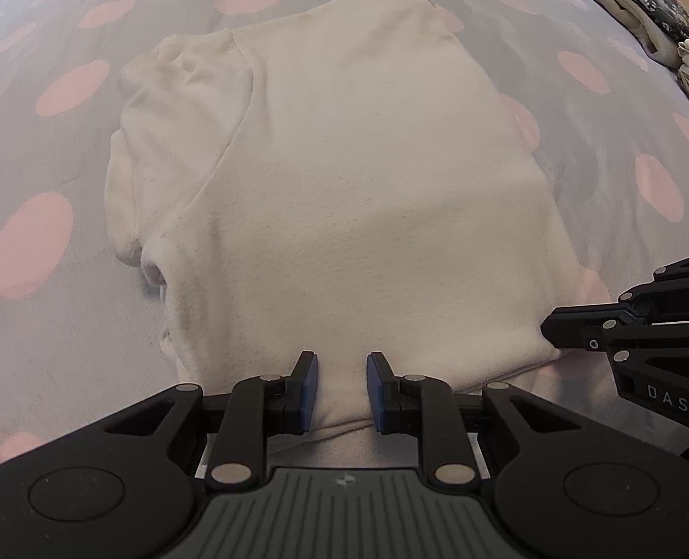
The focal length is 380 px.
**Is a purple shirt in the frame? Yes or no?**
No.

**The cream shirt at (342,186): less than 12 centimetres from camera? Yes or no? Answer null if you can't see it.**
No.

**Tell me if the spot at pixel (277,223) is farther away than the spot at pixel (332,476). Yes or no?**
Yes.

